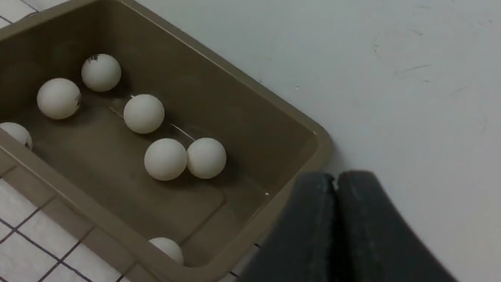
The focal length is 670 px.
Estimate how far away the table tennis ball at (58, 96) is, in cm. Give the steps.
Actual size ≈ 3.9 cm
Edge pixels: (58, 78), (58, 119)
Size in the image = 119 - 78 = 41 px
Depth = focal length * actual size / size in the image = 670 * 3.9 / 41 = 63.7 cm
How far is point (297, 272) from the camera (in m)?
0.082
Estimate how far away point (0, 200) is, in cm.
57.7
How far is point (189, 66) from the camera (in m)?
0.675
